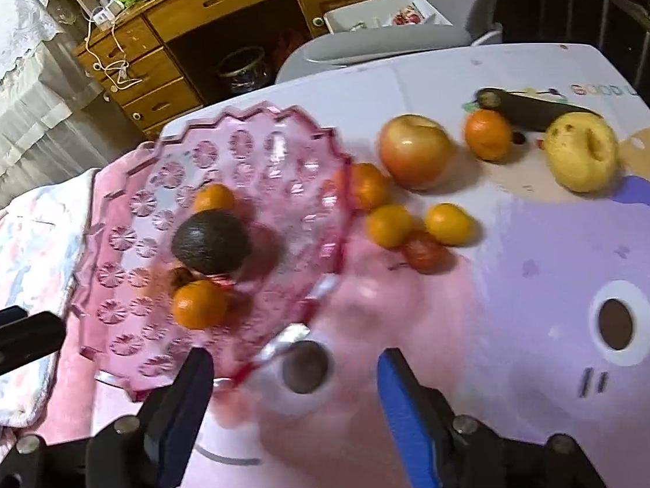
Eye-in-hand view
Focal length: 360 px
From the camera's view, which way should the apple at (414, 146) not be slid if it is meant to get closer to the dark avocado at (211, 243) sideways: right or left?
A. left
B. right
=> B
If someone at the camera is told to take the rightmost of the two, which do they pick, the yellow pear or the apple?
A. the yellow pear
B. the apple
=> A
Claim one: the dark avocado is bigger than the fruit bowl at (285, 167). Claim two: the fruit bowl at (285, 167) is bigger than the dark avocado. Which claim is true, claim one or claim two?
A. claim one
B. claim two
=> B
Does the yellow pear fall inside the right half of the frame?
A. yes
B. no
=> A
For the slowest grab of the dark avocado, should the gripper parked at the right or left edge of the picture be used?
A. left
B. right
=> B
